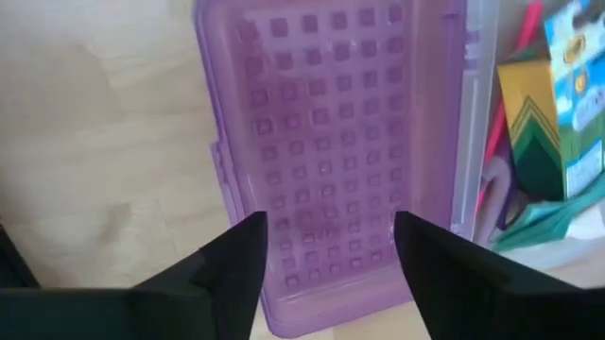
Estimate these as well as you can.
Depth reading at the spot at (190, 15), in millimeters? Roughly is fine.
152 millimetres.
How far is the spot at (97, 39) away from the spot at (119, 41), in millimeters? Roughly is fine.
9 millimetres.
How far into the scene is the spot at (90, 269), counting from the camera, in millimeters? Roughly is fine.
190 millimetres.
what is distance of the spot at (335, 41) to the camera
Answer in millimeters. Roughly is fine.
170 millimetres.
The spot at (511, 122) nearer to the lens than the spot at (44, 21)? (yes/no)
No.
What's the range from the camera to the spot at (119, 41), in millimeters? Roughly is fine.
149 millimetres.
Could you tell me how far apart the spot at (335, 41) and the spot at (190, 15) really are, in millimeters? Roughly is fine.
77 millimetres.
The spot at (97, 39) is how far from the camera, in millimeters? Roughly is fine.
147 millimetres.
